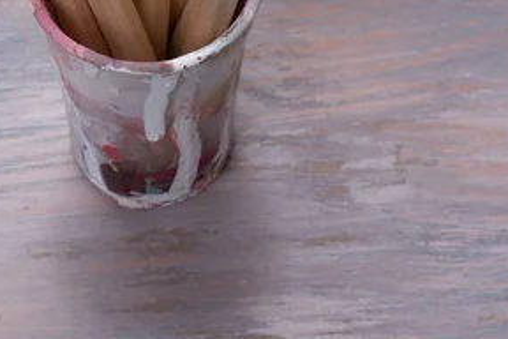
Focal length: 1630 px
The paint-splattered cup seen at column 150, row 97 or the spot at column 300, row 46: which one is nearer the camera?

Closer: the paint-splattered cup seen at column 150, row 97

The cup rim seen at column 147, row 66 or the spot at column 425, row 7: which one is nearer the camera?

Closer: the cup rim seen at column 147, row 66

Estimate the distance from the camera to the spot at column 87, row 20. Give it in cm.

The depth is 43.9 cm.

